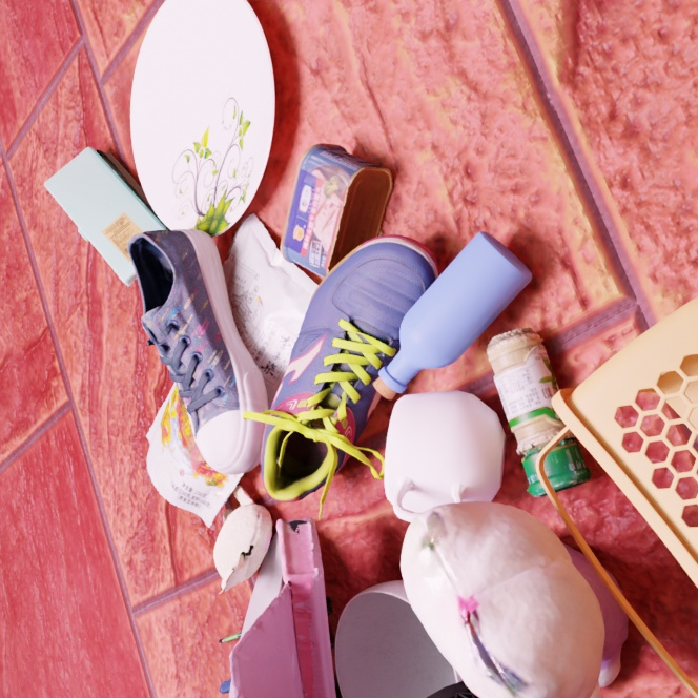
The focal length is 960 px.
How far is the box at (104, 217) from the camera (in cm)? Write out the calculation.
Endpoints: (50, 177), (135, 278)
Real size ≈ 13.6 cm
Size in the image = √((135 − 50)² + (278 − 177)²) = 132 px
Distance = focal length × real size ÷ size in the image = 960 × 13.6 ÷ 132 = 98.9 cm
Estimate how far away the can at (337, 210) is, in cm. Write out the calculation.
Endpoints: (351, 154), (318, 276)
Real size ≈ 9.9 cm
Size in the image = √((351 − 318)² + (276 − 154)²) = 126 px
Distance = focal length × real size ÷ size in the image = 960 × 9.9 ÷ 126 = 75.4 cm
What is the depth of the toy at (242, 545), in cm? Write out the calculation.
Endpoints: (258, 504), (222, 592)
Real size ≈ 8.8 cm
Size in the image = √((258 − 222)² + (592 − 504)²) = 95 px
Distance = focal length × real size ÷ size in the image = 960 × 8.8 ÷ 95 = 88.9 cm
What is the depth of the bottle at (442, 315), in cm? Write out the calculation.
Endpoints: (510, 251), (379, 393)
Real size ≈ 13.3 cm
Size in the image = √((510 − 379)² + (393 − 251)²) = 193 px
Distance = focal length × real size ÷ size in the image = 960 × 13.3 ÷ 193 = 66.2 cm
